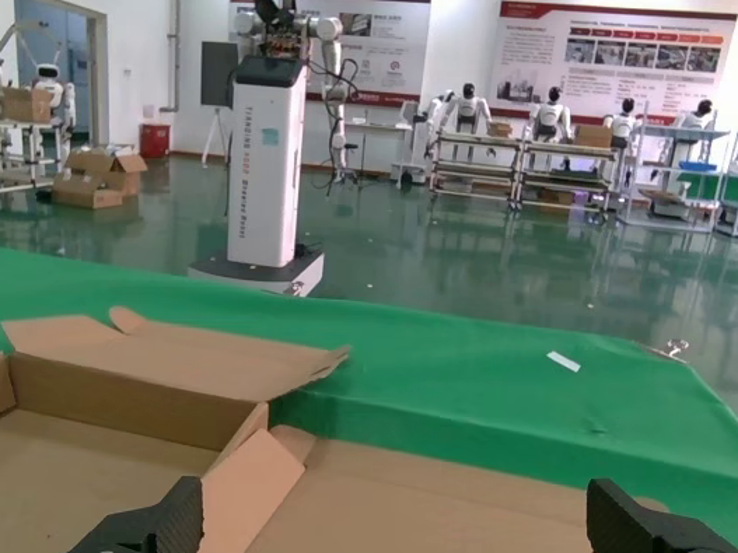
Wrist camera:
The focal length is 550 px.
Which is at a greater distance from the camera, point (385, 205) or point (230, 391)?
point (385, 205)
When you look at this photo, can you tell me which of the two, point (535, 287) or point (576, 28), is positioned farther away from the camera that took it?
point (576, 28)
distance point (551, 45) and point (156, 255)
approximately 16.0 feet
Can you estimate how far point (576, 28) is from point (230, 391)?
approximately 21.7 feet
